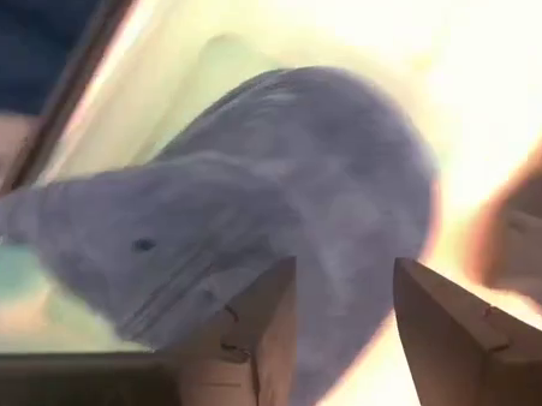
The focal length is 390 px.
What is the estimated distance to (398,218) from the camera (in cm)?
18.9

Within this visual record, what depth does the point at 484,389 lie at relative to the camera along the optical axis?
5.8 cm

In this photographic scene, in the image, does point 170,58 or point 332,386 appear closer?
point 332,386

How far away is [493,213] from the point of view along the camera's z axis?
270 mm

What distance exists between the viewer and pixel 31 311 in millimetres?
264

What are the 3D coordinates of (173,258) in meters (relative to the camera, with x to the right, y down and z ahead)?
(-0.044, 0.026, 0.184)

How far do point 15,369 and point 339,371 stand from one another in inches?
6.53

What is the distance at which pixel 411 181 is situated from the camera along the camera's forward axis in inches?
7.52

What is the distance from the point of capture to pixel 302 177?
0.18 metres

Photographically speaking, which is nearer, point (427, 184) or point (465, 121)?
point (427, 184)

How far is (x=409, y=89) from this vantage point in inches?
11.00

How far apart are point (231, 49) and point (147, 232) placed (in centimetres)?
16.0

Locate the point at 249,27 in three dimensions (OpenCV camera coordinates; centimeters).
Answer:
(-1.5, -12.7, 28.4)

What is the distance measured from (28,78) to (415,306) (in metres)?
0.34

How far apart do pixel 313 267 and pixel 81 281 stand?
10.5 centimetres

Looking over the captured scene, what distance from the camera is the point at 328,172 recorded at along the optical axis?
186 millimetres

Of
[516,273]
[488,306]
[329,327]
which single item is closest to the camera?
[488,306]

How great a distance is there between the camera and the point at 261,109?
198 millimetres

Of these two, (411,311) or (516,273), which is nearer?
(411,311)

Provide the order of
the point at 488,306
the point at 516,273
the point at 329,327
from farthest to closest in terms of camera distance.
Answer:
1. the point at 516,273
2. the point at 329,327
3. the point at 488,306

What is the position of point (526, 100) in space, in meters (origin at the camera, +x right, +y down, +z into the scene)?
(0.196, -0.079, 0.278)

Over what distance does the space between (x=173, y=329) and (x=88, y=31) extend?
0.22 m

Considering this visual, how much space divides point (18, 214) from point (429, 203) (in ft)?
0.64
